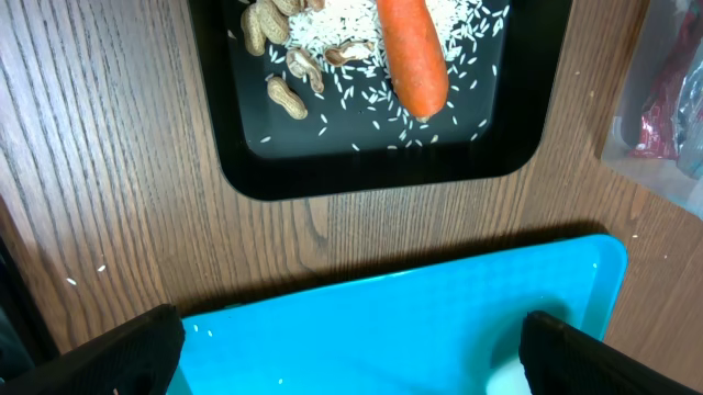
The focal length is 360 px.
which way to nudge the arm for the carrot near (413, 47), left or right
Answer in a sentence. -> Aligning the TCP with the carrot near (413, 47) requires a shift to the right.
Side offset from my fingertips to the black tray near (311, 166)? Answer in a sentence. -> The lateral offset of the black tray near (311, 166) from the gripper fingertips is 1.0 inches left.
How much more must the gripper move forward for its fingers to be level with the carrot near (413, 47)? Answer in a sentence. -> The approach-axis offset between the TCP and the carrot near (413, 47) is 5.2 inches.
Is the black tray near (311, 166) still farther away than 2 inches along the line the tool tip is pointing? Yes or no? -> Yes.
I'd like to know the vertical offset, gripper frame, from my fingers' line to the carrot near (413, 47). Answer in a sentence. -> To line the gripper up with the carrot near (413, 47) in its own frame, it must move 2.4 inches up.
